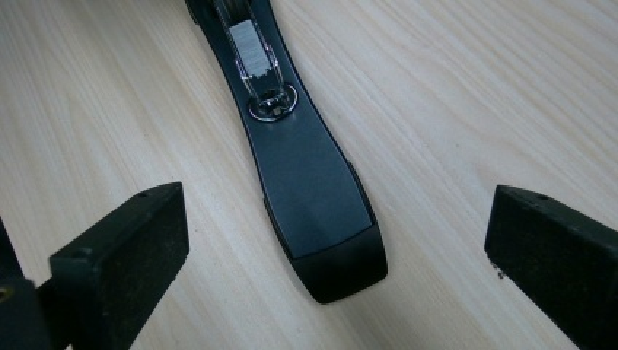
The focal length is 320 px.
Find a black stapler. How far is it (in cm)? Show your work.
Pixel: (318, 207)
Endpoints: (252, 154), (324, 125)
Apparent size = √((324 − 252)² + (154 − 125)²) = 78 px
Actual size ≈ 4.1 cm
Distance = focal length × actual size / apparent size = 320 × 4.1 / 78 = 16.8 cm
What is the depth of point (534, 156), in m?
0.168
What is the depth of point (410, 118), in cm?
17.9
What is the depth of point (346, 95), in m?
0.187
